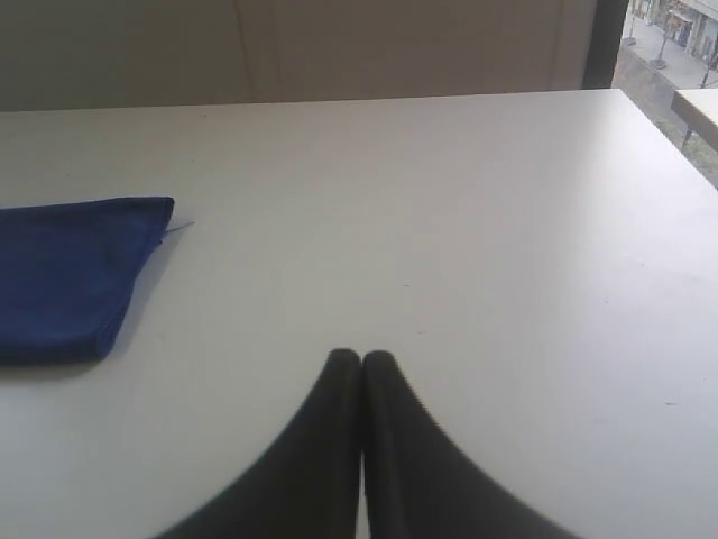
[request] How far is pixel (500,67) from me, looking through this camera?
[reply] Around 74.3 centimetres
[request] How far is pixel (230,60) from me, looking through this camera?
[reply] Around 72.8 centimetres
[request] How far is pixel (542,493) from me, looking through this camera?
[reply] Around 26.1 centimetres
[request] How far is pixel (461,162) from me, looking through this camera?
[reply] Around 54.8 centimetres
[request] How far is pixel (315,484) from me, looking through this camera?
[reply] Around 6.9 centimetres
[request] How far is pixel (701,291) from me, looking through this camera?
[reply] Around 37.2 centimetres
